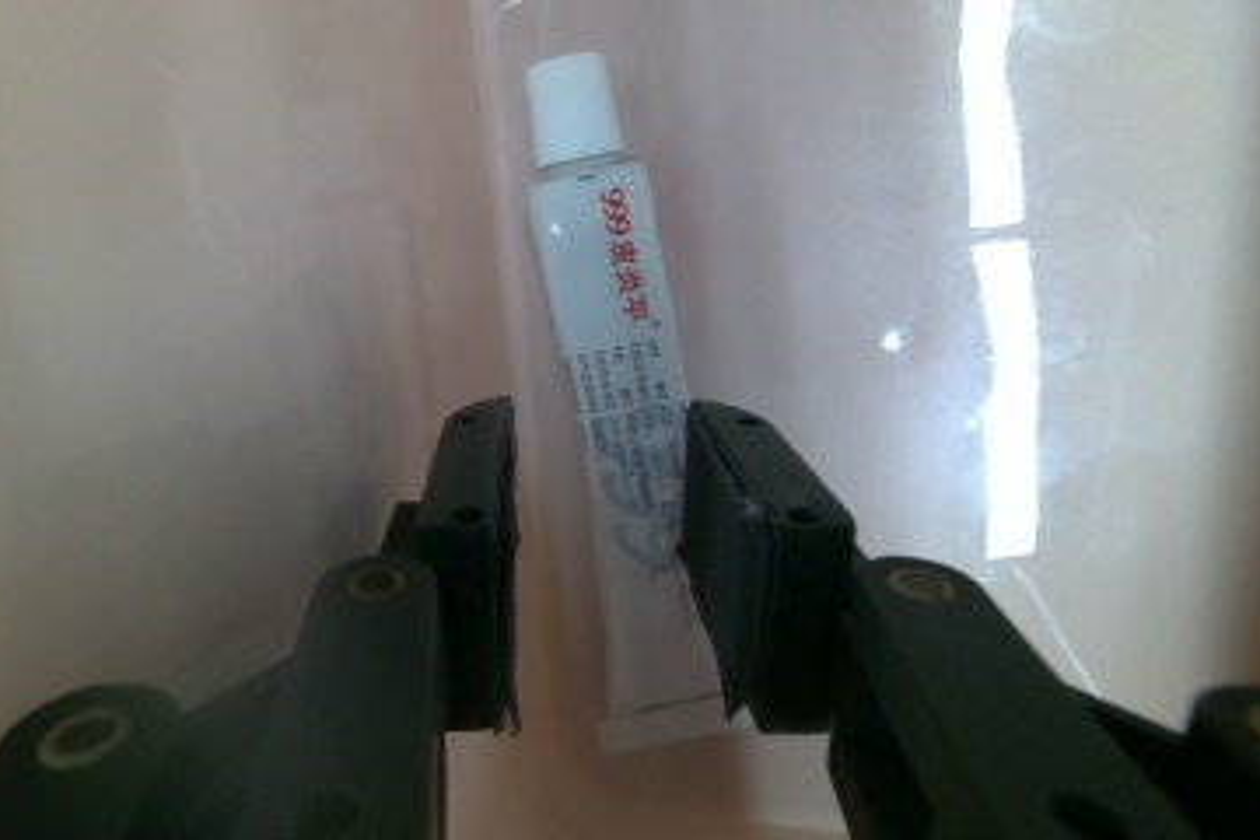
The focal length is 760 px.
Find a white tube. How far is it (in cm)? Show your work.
Pixel: (589, 197)
Opposite edges: (574, 405), (688, 389)
Size in pixels = √((688 - 574)² + (405 - 389)²) = 115 px
Real size ≈ 1.7 cm
Depth = focal length × real size / size in pixels = 760 × 1.7 / 115 = 11.2 cm
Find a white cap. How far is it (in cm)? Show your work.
Pixel: (575, 113)
Opposite edges: (558, 57), (580, 156)
Size in pixels = √((580 - 558)² + (156 - 57)²) = 101 px
Real size ≈ 1.5 cm
Depth = focal length × real size / size in pixels = 760 × 1.5 / 101 = 11.3 cm
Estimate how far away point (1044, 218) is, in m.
0.130
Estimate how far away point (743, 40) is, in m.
0.137
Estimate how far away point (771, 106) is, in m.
0.138
